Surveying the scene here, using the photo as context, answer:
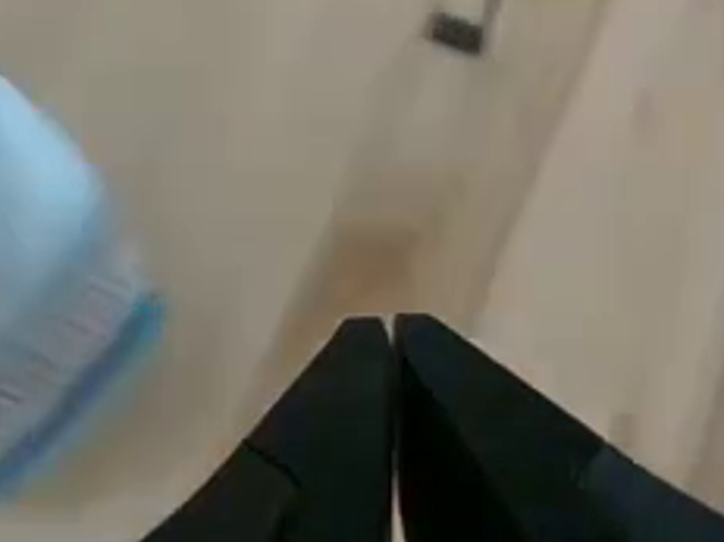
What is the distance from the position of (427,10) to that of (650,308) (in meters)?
0.172

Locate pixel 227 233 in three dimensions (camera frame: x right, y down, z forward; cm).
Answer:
(-2.4, -0.7, 18.1)

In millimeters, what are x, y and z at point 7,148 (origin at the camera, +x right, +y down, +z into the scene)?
(-40, -14, 111)

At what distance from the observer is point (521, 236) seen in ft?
1.119

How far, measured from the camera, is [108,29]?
0.192 metres

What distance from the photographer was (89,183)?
0.127 meters

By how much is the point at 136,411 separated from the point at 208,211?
3.7 centimetres

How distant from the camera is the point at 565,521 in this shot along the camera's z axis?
0.214 ft

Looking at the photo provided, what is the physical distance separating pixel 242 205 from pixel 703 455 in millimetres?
200

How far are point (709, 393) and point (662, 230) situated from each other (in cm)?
5.4

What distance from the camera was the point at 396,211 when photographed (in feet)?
1.123

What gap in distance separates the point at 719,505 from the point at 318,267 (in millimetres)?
192

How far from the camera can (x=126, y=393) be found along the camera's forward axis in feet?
0.564

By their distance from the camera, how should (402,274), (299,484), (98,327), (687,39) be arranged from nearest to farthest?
(299,484) → (98,327) → (402,274) → (687,39)

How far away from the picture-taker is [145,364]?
0.568 ft

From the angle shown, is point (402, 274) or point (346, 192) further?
point (402, 274)

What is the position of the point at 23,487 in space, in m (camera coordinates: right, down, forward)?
(-0.056, 0.035, 0.166)

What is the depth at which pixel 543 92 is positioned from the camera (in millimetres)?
357

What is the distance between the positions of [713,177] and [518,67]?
7.5cm

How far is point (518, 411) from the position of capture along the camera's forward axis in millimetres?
83

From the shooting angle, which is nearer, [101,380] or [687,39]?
[101,380]

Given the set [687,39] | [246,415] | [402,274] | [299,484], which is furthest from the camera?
[687,39]

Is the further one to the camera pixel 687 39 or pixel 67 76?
pixel 687 39
